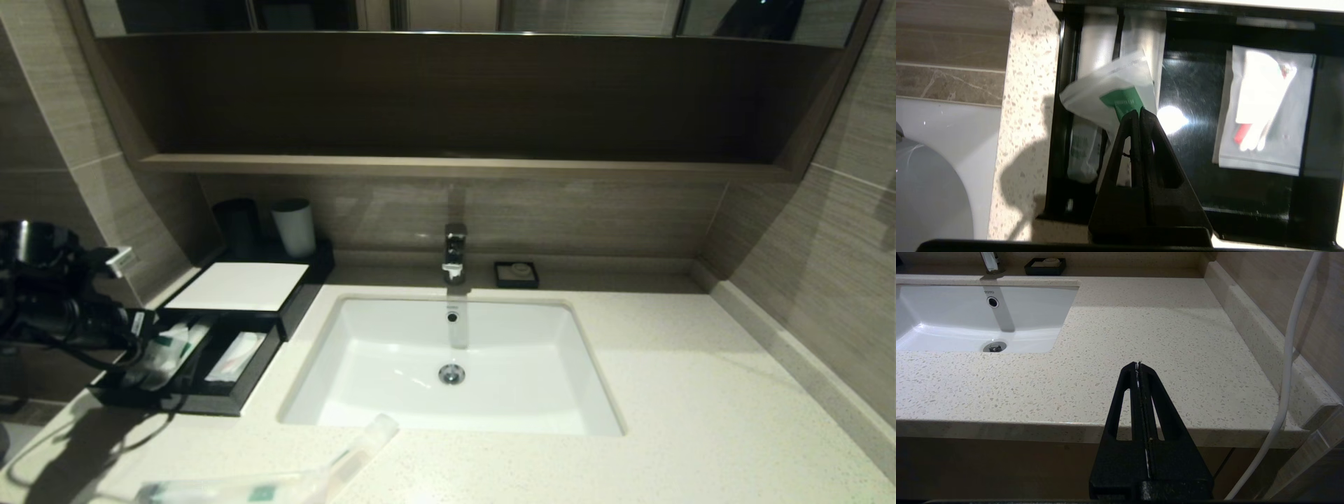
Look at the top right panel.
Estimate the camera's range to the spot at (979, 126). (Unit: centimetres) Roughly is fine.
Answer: 46cm
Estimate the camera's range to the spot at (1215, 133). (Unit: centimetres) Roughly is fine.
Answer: 19cm
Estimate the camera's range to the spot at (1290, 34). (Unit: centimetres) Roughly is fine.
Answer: 17cm
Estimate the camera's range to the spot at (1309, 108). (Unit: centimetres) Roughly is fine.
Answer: 18cm
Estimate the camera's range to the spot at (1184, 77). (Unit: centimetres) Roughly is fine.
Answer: 19cm
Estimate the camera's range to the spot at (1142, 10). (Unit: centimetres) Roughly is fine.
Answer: 15cm
